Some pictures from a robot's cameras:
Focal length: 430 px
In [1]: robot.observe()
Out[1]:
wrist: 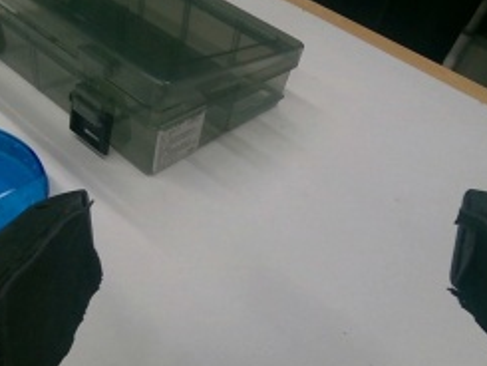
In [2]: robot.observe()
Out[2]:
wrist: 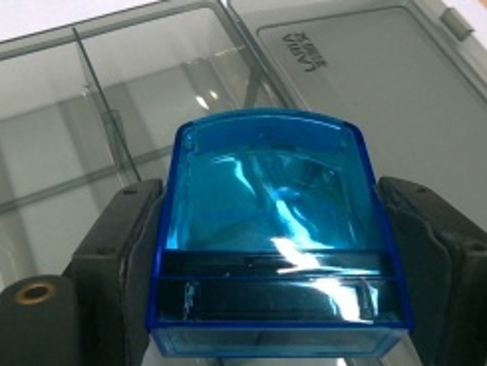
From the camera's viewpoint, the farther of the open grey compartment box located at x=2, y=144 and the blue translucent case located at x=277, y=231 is the open grey compartment box.
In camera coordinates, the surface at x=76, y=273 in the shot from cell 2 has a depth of 7 centimetres.
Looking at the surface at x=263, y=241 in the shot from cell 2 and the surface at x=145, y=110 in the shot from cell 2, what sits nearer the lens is the surface at x=263, y=241 in the shot from cell 2.
